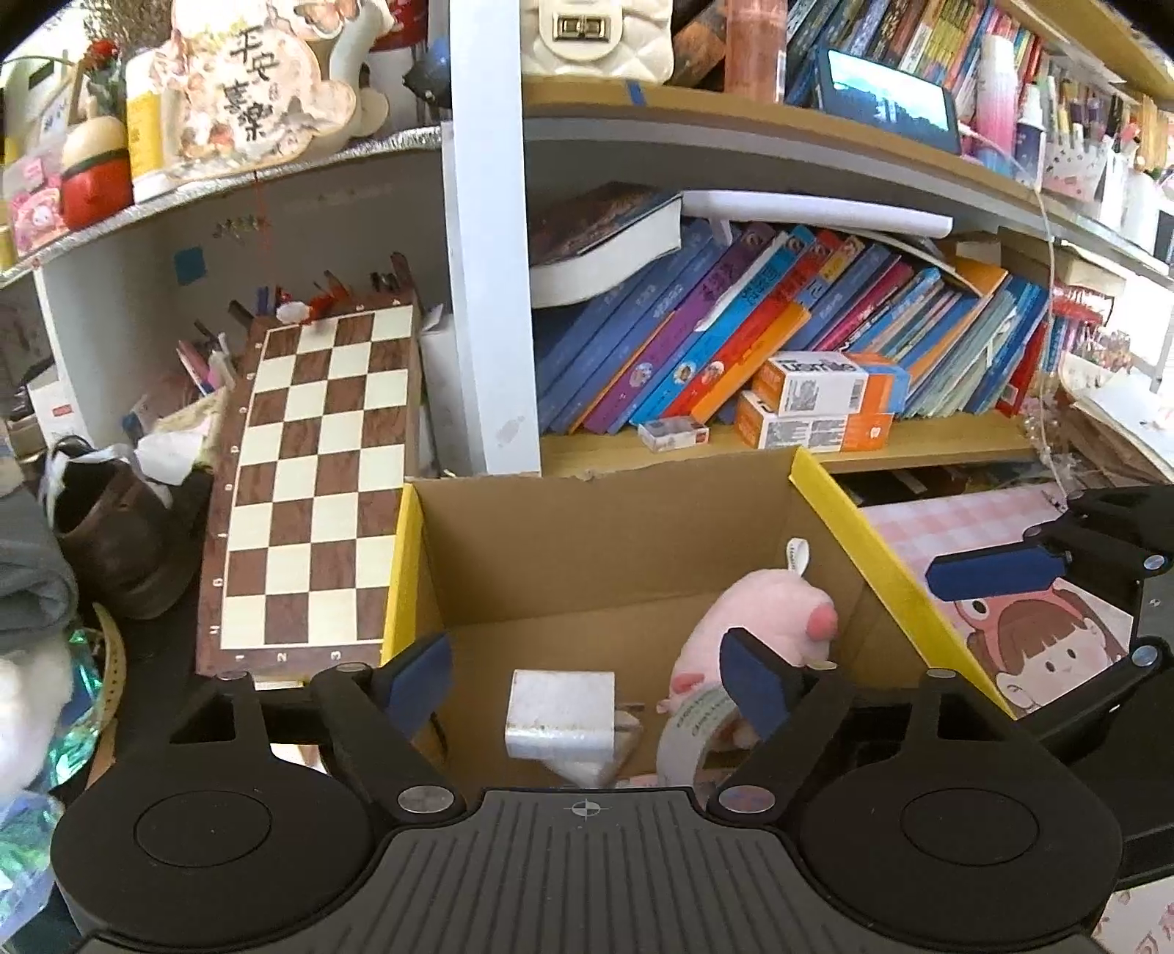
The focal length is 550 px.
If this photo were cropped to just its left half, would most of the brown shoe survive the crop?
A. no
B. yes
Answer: B
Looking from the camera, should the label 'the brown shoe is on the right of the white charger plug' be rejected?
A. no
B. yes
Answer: B
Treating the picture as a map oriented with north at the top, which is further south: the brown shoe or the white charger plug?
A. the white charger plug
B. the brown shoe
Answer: A
